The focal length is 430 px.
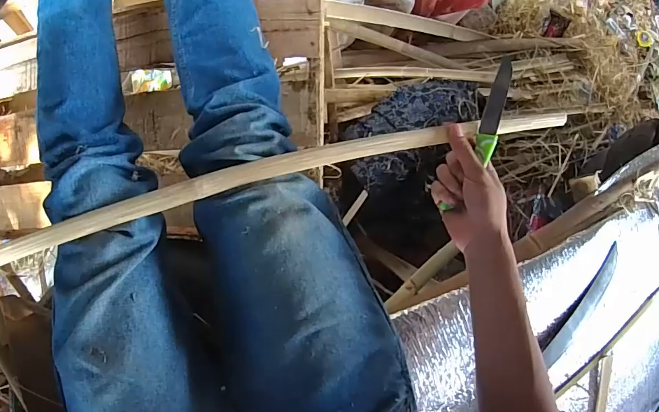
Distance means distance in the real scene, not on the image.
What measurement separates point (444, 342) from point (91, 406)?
0.398 meters

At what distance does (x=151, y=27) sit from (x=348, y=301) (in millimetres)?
446

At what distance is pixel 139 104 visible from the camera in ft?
1.781

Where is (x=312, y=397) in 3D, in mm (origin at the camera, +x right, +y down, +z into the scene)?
(-12, 154, 324)

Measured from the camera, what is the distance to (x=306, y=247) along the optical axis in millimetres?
378

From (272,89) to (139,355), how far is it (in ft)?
0.991

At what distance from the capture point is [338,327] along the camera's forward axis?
35.7cm

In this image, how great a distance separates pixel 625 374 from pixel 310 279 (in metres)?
0.611

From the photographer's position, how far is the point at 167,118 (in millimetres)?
549

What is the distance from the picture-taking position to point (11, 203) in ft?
1.840

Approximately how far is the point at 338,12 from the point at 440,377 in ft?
2.299

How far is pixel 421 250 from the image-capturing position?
3.036ft

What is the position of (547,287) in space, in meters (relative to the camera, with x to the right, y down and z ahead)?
(0.307, 0.100, 0.541)

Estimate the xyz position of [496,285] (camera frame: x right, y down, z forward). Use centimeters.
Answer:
(16.1, 7.1, 38.6)

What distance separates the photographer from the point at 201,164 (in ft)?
1.360

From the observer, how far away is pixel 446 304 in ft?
1.667

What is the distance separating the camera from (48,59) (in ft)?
1.238

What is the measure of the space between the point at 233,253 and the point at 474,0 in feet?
2.733
